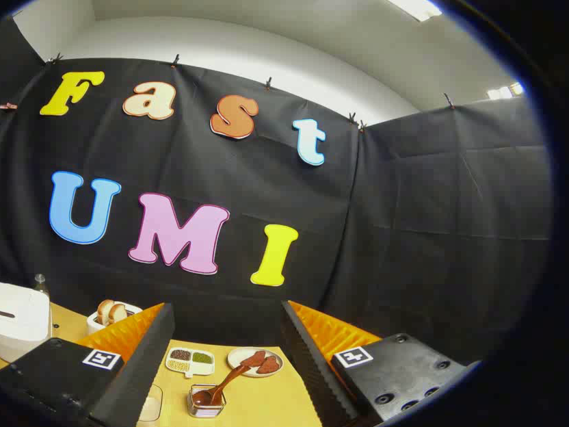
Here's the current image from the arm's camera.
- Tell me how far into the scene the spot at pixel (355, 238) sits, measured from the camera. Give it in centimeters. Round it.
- 108 cm
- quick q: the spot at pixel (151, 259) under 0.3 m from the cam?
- no
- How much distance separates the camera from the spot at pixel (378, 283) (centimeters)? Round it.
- 88 cm
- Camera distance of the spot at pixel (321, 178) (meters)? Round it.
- 1.11 m
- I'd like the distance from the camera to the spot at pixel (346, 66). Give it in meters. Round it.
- 1.57 m
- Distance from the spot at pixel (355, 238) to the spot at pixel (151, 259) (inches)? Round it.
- 37 in
